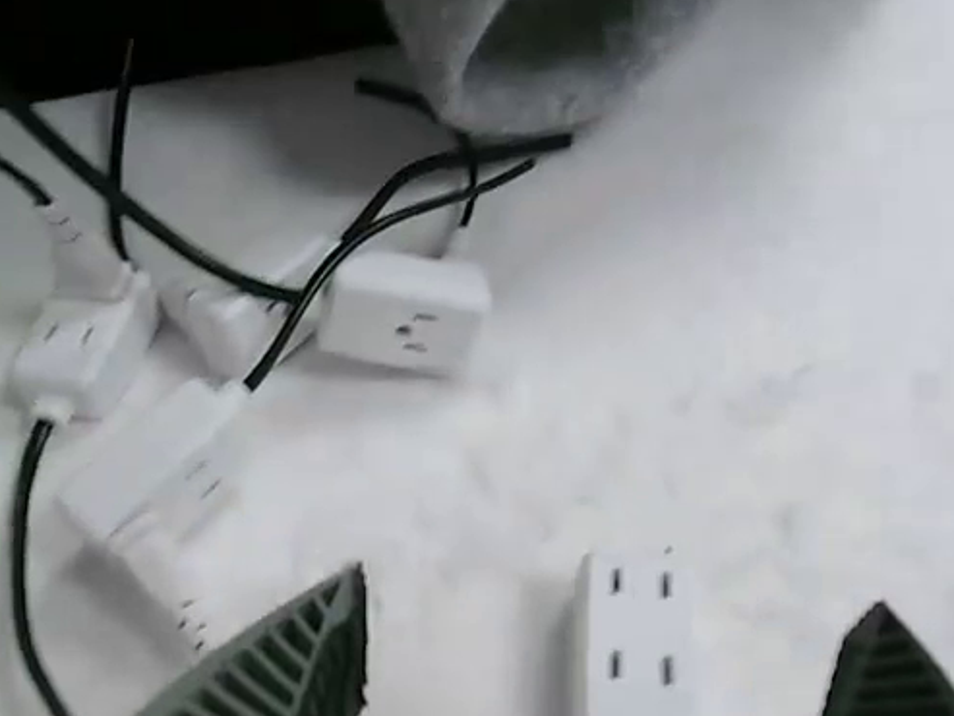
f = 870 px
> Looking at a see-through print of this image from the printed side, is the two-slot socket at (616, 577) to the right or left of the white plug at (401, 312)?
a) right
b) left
a)
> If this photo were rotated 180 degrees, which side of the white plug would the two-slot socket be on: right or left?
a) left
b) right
a)
